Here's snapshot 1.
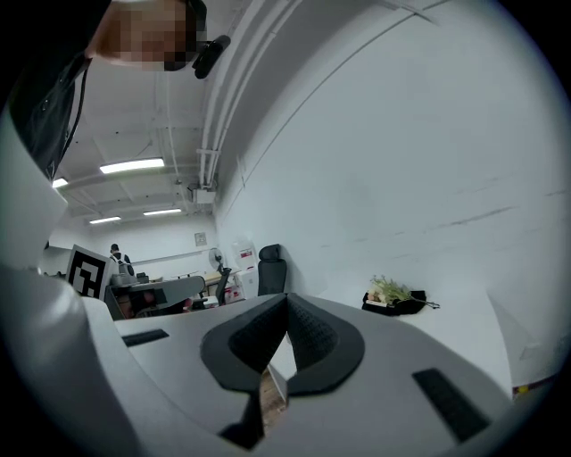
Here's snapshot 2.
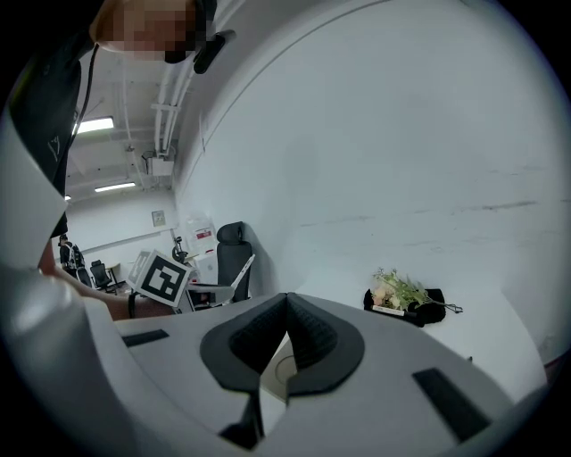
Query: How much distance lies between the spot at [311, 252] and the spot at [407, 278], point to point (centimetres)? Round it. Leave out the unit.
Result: 43
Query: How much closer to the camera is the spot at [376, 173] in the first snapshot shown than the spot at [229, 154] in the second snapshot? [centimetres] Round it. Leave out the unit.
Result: 43
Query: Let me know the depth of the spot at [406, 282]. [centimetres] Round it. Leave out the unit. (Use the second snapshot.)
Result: 38
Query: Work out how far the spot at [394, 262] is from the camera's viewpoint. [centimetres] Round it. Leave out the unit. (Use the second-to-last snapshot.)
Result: 54
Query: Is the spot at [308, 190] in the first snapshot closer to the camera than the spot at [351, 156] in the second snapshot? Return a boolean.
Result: false
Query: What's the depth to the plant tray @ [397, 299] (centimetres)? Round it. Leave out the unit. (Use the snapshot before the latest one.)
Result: 45
